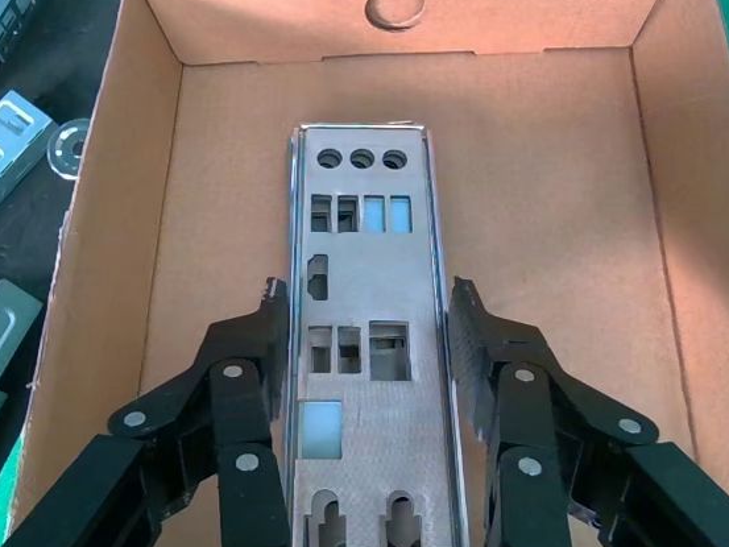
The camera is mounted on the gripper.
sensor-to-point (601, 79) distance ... 8.9 in
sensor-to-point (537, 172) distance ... 8.4 in
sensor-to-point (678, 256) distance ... 7.5 in
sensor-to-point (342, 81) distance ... 9.2 in
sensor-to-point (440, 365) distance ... 6.4 in
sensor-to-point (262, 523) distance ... 3.2 in
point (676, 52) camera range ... 7.8 in
